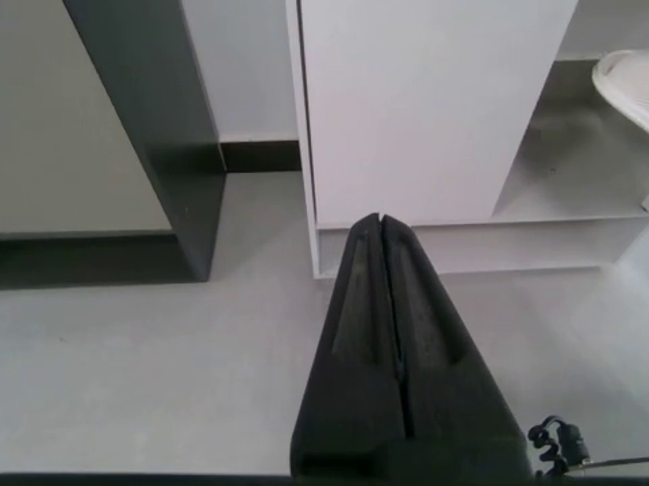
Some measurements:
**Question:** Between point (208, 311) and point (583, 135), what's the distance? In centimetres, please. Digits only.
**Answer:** 56.2

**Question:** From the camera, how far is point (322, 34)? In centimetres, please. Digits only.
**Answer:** 36.0

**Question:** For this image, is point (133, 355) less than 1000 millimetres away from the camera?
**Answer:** Yep

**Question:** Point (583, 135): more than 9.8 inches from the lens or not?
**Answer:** Yep

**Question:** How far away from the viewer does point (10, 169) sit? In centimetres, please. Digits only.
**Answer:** 45.1

